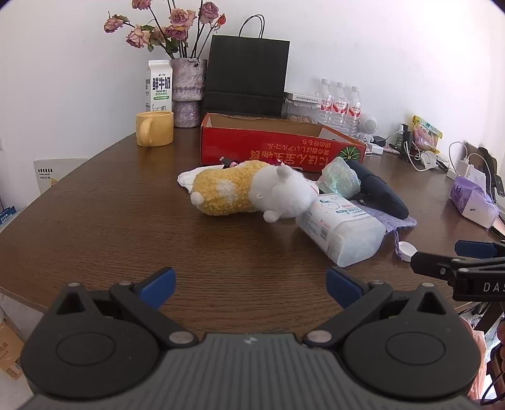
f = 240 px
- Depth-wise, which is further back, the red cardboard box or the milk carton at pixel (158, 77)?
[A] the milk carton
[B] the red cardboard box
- [A] the milk carton
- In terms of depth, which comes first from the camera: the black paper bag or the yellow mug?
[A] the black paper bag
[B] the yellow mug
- [B] the yellow mug
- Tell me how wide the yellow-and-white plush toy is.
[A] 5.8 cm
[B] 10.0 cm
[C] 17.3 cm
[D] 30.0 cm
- [A] 5.8 cm
